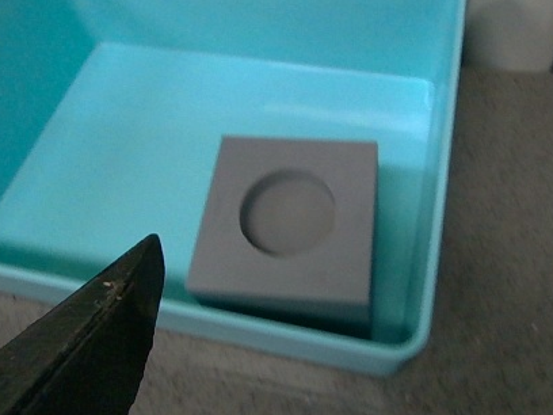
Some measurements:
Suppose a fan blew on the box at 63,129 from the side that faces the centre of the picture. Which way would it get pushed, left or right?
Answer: left
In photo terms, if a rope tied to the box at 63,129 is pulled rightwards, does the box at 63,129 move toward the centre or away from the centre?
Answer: toward the centre
